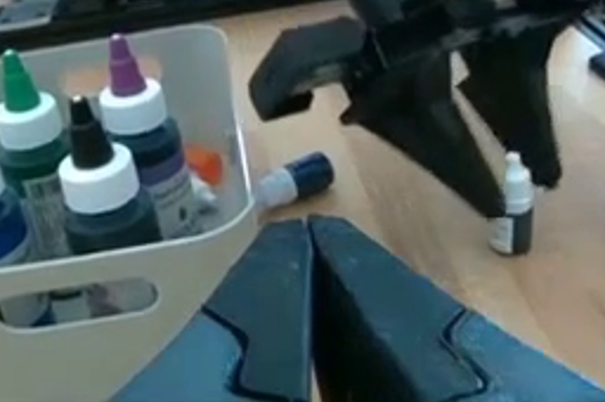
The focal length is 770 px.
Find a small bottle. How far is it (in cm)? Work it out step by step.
Pixel: (514, 225)
Edge pixels: (508, 255), (523, 164)
Span in the image = sqrt((523 - 508)^2 + (255 - 164)^2) = 92 px
Actual span: about 4.2 cm
Distance from the camera = focal length * actual span / span in the image = 770 * 4.2 / 92 = 35.2 cm
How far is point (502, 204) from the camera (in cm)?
32.8
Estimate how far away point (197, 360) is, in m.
0.066
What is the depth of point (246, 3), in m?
0.662
